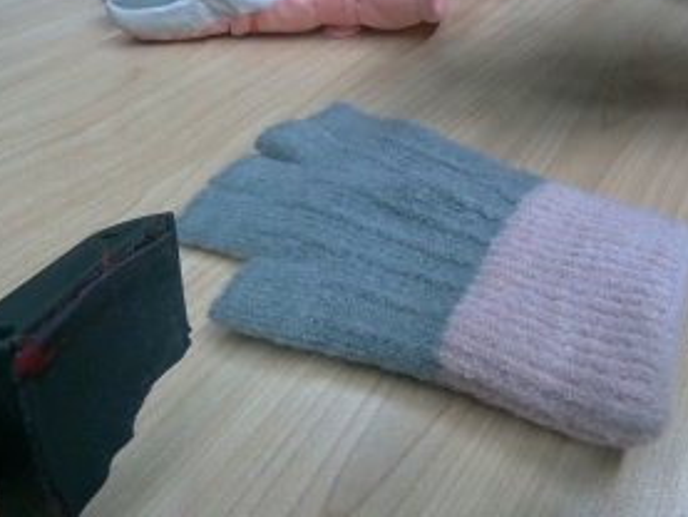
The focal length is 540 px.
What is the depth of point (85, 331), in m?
0.07
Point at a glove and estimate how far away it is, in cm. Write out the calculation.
Location: (438, 269)
Edges: (204, 189), (678, 339)
Size in pixels = sqrt((678 - 204)**2 + (339 - 189)**2) = 497 px
Actual size ~ 15.5 cm
Distance from the camera = focal length * actual size / size in pixels = 540 * 15.5 / 497 = 16.8 cm
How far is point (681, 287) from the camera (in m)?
0.14
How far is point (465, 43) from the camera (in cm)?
29.8
